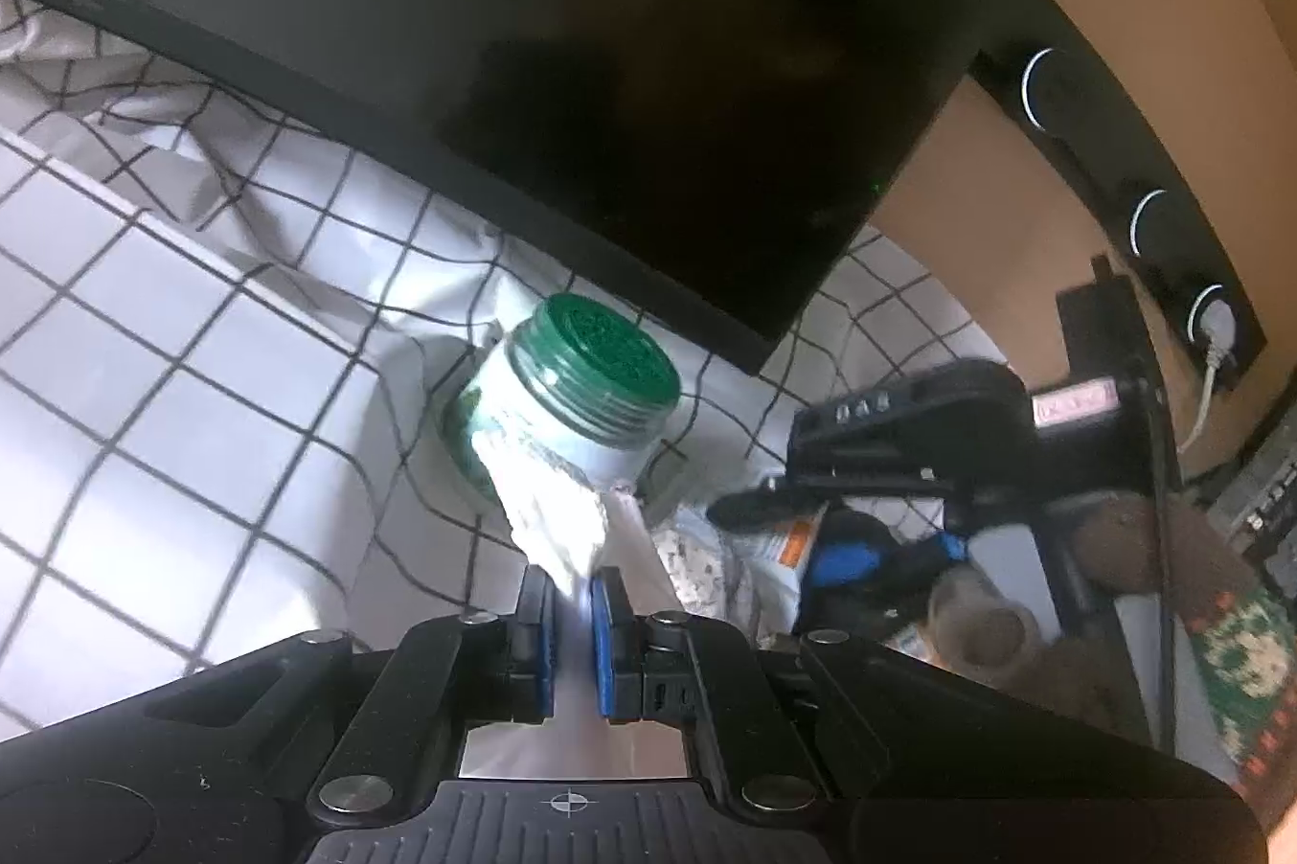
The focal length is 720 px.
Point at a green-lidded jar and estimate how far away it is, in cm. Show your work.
Pixel: (577, 378)
Edges: (489, 353), (638, 473)
Span in the image = sqrt((638 - 489)**2 + (473 - 353)**2) = 191 px
Physical span ~ 7.0 cm
Distance from the camera = focal length * physical span / span in the image = 720 * 7.0 / 191 = 26.4 cm
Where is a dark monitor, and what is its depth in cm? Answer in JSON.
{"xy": [657, 24], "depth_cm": 24.1}
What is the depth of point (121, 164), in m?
0.243
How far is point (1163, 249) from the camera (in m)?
0.378
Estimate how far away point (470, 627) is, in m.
0.095
